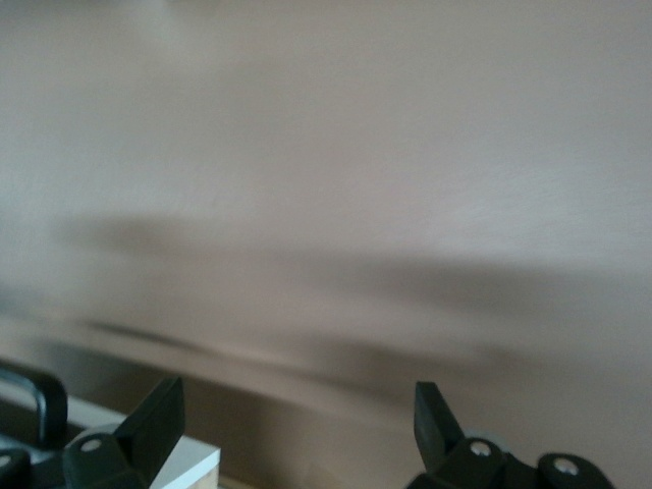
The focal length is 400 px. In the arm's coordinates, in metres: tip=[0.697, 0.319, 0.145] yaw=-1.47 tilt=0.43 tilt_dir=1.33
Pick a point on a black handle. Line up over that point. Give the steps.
Black handle: at (48, 391)
Where the gripper would land: (388, 329)
Offset right in the image ≈ -0.174 m
Offset up in the image ≈ -0.024 m
Image right, in the arm's axes = (cos(yaw), sin(yaw)) = (cos(-1.47), sin(-1.47)) = (0.101, -0.995)
Image up, in the arm's axes = (-sin(yaw), cos(yaw)) = (0.995, 0.101)
Move = offset right × image right + offset up × image up = -0.174 × (0.101, -0.995) + (-0.024) × (0.995, 0.101) = (-0.041, 0.171) m
Goal = tip + move = (0.697, 0.319) + (-0.041, 0.171) = (0.656, 0.490) m
Length of the move = √((-0.041)² + 0.171²) = 0.176 m
Lined up already (within 0.02 m)? 0.176 ≥ 0.02, so no
